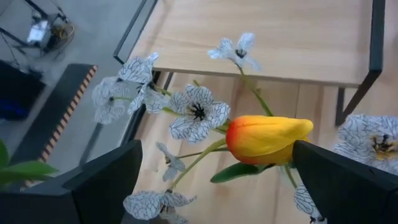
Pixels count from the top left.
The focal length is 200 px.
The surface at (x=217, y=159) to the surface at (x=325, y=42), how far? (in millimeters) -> Approx. 280 mm.
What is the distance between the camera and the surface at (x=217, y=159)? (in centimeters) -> Approx. 42.2 cm.
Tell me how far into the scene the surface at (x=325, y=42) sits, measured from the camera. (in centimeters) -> Approx. 28.6 cm.
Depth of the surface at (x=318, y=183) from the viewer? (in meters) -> Approx. 0.087 m.
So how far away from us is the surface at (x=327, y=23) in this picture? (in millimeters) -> Approx. 297 mm.
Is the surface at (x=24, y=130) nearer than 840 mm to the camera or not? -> No.
